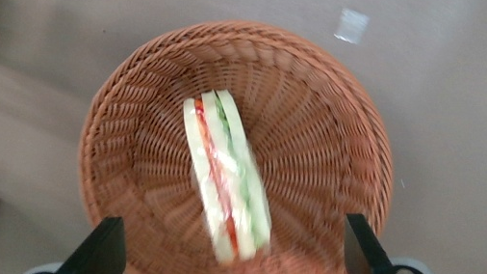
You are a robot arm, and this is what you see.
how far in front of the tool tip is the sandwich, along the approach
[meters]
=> About 0.139 meters
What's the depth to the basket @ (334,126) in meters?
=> About 0.383 meters
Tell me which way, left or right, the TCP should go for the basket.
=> Right
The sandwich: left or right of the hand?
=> Left
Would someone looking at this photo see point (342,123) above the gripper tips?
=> Yes
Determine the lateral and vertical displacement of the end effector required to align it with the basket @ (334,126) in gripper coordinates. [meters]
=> Right: 0.090 meters, then down: 0.028 meters
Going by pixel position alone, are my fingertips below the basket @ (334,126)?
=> Yes
